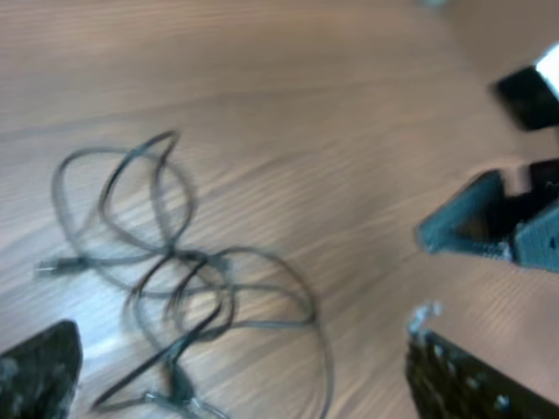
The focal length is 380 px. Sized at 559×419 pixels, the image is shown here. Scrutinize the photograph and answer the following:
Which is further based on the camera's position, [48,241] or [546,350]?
[546,350]

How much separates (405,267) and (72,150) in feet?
1.447

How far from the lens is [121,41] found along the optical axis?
427 millimetres

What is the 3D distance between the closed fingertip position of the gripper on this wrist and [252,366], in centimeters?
31.0

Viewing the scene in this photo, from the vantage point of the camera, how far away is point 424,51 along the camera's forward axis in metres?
0.781

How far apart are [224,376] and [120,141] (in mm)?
260

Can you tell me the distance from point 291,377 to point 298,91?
38.0 centimetres

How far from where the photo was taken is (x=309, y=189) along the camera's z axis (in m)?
0.497

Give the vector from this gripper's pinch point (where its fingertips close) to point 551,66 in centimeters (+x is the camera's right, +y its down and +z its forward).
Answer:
(16.0, -11.3, 12.7)

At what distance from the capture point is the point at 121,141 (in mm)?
386

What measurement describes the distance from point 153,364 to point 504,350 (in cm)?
51.9

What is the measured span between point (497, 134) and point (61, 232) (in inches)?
32.56

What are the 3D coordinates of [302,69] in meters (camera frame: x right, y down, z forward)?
(0.033, -0.211, 0.573)

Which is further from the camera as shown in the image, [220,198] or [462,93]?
[462,93]

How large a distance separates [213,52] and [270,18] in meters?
0.139

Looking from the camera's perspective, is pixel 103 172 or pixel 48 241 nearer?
pixel 48 241

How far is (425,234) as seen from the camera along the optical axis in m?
0.274

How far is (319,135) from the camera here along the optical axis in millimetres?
542

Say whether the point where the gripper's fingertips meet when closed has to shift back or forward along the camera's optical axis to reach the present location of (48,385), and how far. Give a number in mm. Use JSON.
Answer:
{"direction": "back", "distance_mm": 18}

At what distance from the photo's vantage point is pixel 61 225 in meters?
0.329

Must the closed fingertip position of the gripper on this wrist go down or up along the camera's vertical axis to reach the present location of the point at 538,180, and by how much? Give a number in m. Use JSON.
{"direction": "up", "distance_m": 0.053}

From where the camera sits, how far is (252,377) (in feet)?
1.227

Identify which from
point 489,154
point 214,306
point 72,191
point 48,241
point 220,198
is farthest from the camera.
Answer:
point 489,154

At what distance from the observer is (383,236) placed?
0.537 metres

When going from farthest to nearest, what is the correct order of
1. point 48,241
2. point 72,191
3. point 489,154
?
point 489,154
point 72,191
point 48,241

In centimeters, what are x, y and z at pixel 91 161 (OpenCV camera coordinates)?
(-18.8, -4.8, 36.3)

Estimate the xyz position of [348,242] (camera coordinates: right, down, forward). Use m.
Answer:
(0.088, 0.043, 0.500)
